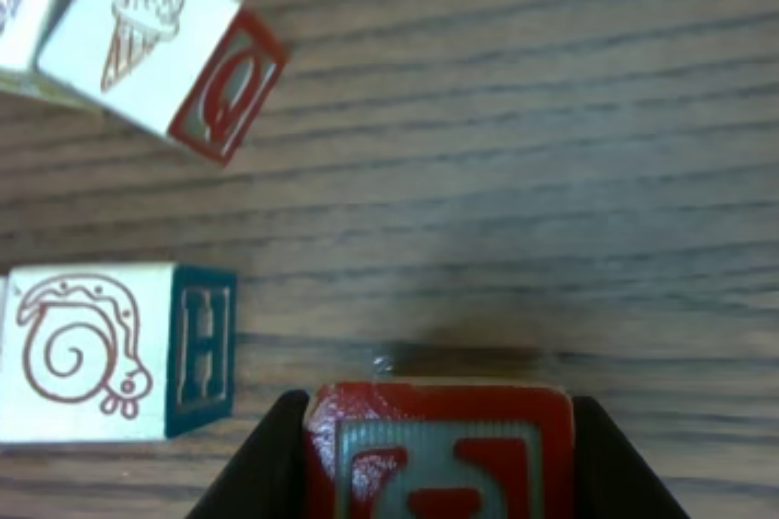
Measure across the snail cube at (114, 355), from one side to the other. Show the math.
True span ≈ 2.9 cm
Edges: (113, 266), (116, 441)
Apparent span = √((116 - 113)² + (441 - 266)²) = 175 px
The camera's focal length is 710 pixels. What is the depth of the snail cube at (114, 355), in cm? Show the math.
Depth = focal length · true span / apparent span = 710 · 2.9 / 175 = 11.8 cm
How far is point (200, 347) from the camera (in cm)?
13.1
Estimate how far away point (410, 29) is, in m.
0.161
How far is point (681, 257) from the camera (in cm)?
14.8
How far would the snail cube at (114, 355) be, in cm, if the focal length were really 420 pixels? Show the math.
Depth = focal length · true span / apparent span = 420 · 2.9 / 175 = 7.0 cm
